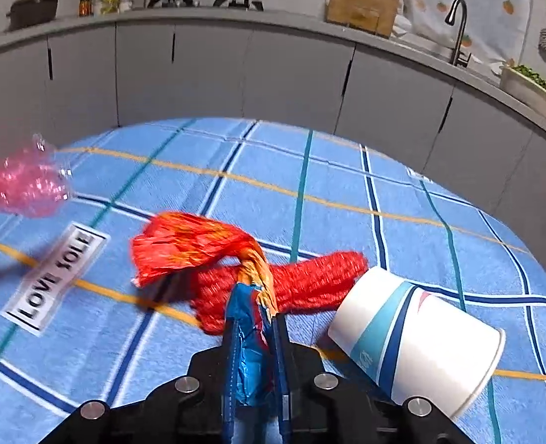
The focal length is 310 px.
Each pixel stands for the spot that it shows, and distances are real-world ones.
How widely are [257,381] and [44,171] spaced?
0.466 feet

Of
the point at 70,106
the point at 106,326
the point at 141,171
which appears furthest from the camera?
the point at 70,106

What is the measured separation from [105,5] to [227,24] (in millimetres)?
901

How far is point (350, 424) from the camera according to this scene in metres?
0.059

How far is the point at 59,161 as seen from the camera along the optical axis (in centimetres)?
27.2

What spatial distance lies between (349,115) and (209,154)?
1.062m

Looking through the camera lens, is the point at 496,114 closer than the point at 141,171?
No

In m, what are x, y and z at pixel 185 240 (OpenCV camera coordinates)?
(-0.047, 0.010, 0.160)

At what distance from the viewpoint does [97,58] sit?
1279 millimetres

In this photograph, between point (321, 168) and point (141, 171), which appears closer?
point (141, 171)

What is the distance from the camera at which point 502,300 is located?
219 millimetres

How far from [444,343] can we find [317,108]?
4.168ft

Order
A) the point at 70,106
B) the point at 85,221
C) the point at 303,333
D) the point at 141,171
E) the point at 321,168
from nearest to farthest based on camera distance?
the point at 303,333
the point at 85,221
the point at 141,171
the point at 321,168
the point at 70,106

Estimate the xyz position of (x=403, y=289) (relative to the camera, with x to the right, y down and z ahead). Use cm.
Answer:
(7.0, 3.4, 15.0)

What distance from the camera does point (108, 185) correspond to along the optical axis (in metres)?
0.252

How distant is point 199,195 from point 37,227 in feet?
0.475

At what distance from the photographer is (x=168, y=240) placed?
15.8 cm

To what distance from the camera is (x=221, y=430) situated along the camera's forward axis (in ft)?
0.193

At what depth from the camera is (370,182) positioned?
1.125ft

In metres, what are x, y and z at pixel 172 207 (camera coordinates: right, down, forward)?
(-0.083, -0.013, 0.248)

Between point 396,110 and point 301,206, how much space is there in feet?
3.572

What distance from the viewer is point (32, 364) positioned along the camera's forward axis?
11.9 centimetres
